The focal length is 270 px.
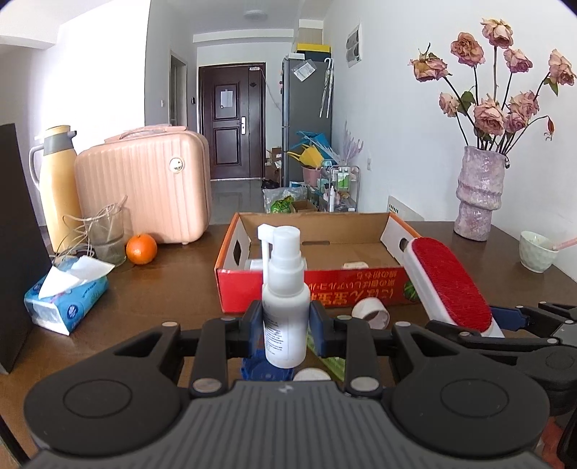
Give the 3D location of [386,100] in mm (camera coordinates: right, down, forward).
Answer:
(643, -906, 1493)

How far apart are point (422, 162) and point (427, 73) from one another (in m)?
0.936

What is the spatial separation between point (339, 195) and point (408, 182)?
2.621 ft

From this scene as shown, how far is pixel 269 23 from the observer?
319.7 cm

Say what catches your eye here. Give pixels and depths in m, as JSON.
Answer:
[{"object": "white spray bottle", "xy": [285, 307], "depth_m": 0.129}]

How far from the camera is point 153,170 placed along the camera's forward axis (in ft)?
1.541

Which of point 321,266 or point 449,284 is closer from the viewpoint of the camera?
point 449,284

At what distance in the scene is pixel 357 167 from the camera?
6.748ft

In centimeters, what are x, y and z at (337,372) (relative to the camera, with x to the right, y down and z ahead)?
(5.3, 13.7, 25.3)

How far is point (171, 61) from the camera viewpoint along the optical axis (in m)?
2.798

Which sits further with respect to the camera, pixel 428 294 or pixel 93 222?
pixel 93 222

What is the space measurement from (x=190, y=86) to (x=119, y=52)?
1.889 metres

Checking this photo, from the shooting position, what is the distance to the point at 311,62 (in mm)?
2553

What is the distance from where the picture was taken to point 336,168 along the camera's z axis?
202.7 cm

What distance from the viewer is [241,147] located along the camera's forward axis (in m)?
4.543

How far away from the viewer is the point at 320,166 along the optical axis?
2547 mm

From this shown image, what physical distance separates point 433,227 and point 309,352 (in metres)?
0.569
